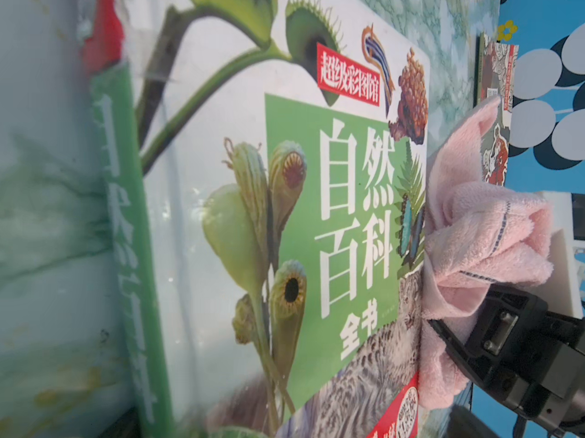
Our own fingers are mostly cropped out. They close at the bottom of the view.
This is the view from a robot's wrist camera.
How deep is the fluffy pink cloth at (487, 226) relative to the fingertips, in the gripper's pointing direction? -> 4.6 inches
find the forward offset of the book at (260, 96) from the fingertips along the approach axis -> 1.5 inches
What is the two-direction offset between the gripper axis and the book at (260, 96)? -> 0.4 inches to the left, 3.3 inches up
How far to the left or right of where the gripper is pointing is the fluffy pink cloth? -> 4.8 inches to the right
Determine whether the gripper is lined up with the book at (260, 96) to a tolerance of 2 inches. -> no
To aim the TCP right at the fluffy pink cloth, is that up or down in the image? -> up
